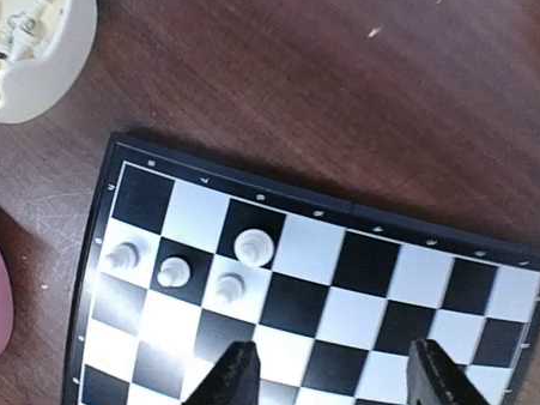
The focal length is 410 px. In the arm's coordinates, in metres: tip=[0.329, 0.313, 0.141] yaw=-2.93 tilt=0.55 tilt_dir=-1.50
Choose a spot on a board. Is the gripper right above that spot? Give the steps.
Board: at (359, 282)
Where the gripper would land: (315, 275)
Offset right in the image ≈ 0.025 m
Offset up in the image ≈ -0.004 m
Image right, in the arm's axes = (cos(yaw), sin(yaw)) = (cos(-2.93), sin(-2.93)) = (-0.978, -0.210)
Image up, in the arm's axes = (-sin(yaw), cos(yaw)) = (0.210, -0.978)
Move = offset right * image right + offset up * image up = 0.025 * (-0.978, -0.210) + (-0.004) * (0.210, -0.978) = (-0.025, -0.001) m
Target = tip + move = (0.329, 0.313) + (-0.025, -0.001) = (0.304, 0.312) m
Distance to move = sqrt((-0.025)^2 + (-0.001)^2) = 0.025 m
Lined up (within 0.02 m)? 0.025 >= 0.02, so no
